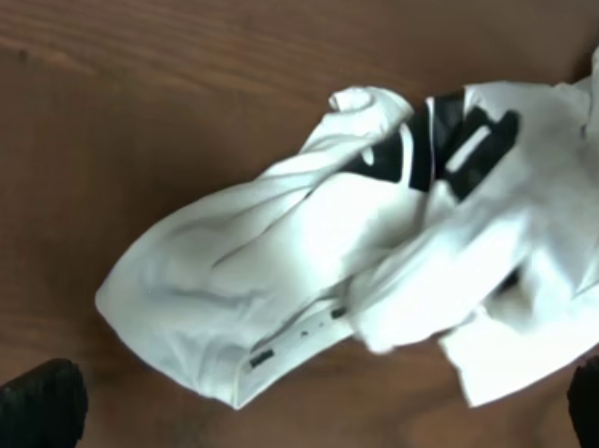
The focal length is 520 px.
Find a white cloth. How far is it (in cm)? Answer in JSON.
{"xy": [338, 248], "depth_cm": 30.8}
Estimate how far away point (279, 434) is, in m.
0.276
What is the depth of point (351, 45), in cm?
42.4
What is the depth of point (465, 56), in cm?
46.3
